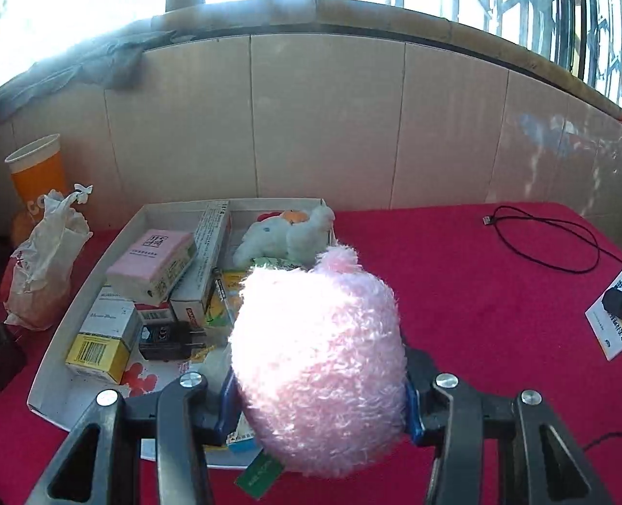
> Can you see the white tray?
yes
